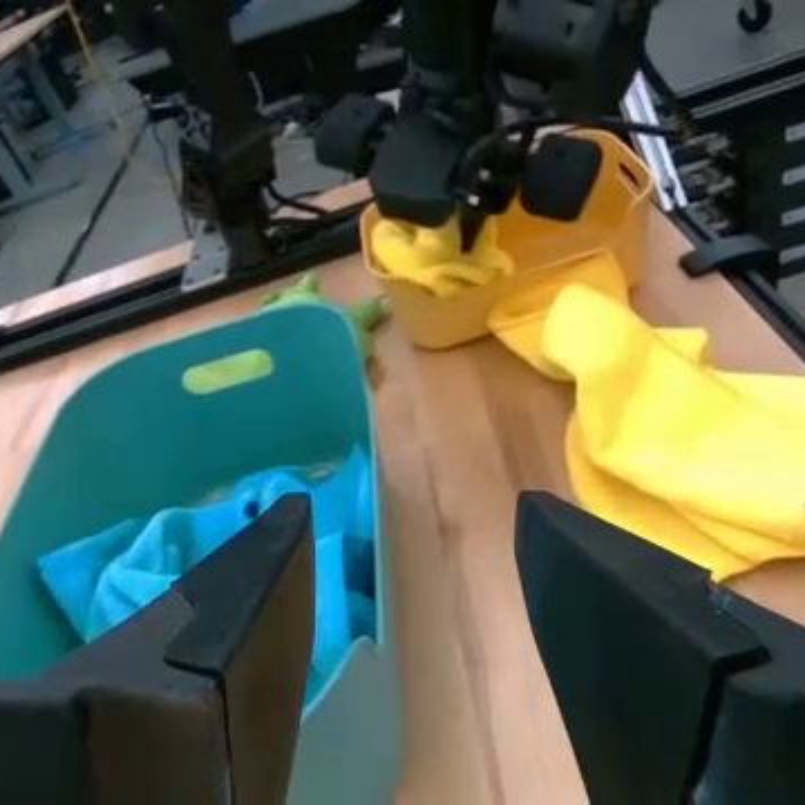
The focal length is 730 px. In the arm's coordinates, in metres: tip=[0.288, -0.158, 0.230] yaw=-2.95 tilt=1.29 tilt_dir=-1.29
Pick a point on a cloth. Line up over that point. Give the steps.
Cloth: pixel (732, 461)
Going straight down, the gripper lands: below the image
Offset right in the image ≈ 0.127 m
Offset up in the image ≈ 0.194 m
Image right, in the arm's axes = (cos(yaw), sin(yaw)) = (cos(-2.95), sin(-2.95)) = (-0.982, -0.190)
Image up, in the arm's axes = (-sin(yaw), cos(yaw)) = (0.190, -0.982)
Move = offset right × image right + offset up × image up = 0.127 × (-0.982, -0.190) + 0.194 × (0.190, -0.982) = (-0.088, -0.215) m
Target = tip + move = (0.288, -0.158) + (-0.088, -0.215) = (0.200, -0.373) m
Length of the move = √((-0.088)² + (-0.215)²) = 0.232 m
Lined up already (within 0.02 m)? 0.232 ≥ 0.02, so no
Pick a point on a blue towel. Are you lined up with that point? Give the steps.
Blue towel: pixel (110, 571)
Going straight down, the gripper lands: below the image
Offset right in the image ≈ -0.177 m
Offset up in the image ≈ 0.160 m
Image right, in the arm's axes = (cos(yaw), sin(yaw)) = (cos(-2.95), sin(-2.95)) = (-0.982, -0.190)
Image up, in the arm's axes = (-sin(yaw), cos(yaw)) = (0.190, -0.982)
Move = offset right × image right + offset up × image up = -0.177 × (-0.982, -0.190) + 0.160 × (0.190, -0.982) = (0.204, -0.123) m
Target = tip + move = (0.288, -0.158) + (0.204, -0.123) = (0.492, -0.281) m
Length of the move = √(0.204² + (-0.123)²) = 0.238 m
Lined up (within 0.02 m)? 0.238 ≥ 0.02, so no
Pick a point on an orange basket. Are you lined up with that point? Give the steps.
Orange basket: pixel (443, 323)
Going straight down, the gripper lands: below the image
Offset right in the image ≈ 0.002 m
Offset up in the image ≈ 0.391 m
Image right, in the arm's axes = (cos(yaw), sin(yaw)) = (cos(-2.95), sin(-2.95)) = (-0.982, -0.190)
Image up, in the arm's axes = (-sin(yaw), cos(yaw)) = (0.190, -0.982)
Move = offset right × image right + offset up × image up = 0.002 × (-0.982, -0.190) + 0.391 × (0.190, -0.982) = (0.072, -0.384) m
Target = tip + move = (0.288, -0.158) + (0.072, -0.384) = (0.360, -0.542) m
Length of the move = √(0.072² + (-0.384)²) = 0.391 m
Lined up (within 0.02 m)? 0.391 ≥ 0.02, so no
